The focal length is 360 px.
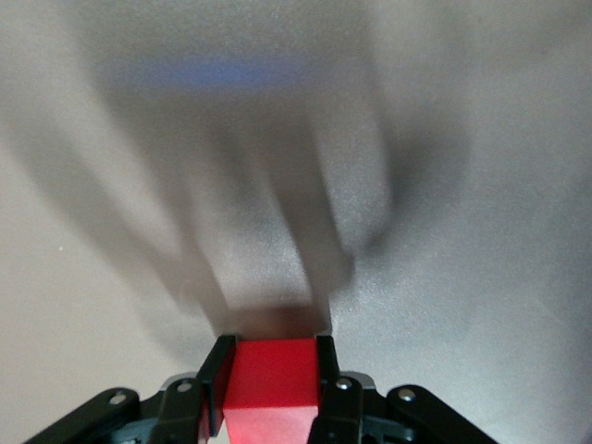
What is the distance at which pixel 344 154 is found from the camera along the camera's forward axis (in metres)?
0.114

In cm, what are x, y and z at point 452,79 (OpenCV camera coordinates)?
(4.5, -4.2, 10.2)

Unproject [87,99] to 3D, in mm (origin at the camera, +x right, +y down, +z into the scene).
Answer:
(-62, -36, 104)

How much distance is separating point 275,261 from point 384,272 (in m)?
0.043

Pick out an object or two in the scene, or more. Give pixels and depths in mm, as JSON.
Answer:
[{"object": "red cube", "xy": [274, 377], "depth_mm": 136}]

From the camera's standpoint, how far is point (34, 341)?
0.159 m

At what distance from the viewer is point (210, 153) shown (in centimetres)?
11.3

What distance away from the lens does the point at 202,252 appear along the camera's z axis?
0.134 meters

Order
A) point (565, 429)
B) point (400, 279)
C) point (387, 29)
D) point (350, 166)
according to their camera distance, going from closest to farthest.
point (387, 29)
point (350, 166)
point (400, 279)
point (565, 429)

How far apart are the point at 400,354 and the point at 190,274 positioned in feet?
0.336

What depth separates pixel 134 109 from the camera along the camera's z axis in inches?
4.17

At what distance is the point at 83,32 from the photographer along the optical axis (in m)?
0.095

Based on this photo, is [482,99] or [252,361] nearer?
[482,99]

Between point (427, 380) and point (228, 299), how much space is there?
0.109 metres

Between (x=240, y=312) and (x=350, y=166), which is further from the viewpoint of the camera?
(x=240, y=312)

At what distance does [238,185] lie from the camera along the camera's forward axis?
0.392 feet

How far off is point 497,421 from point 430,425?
139mm

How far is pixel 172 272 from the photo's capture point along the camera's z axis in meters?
0.139
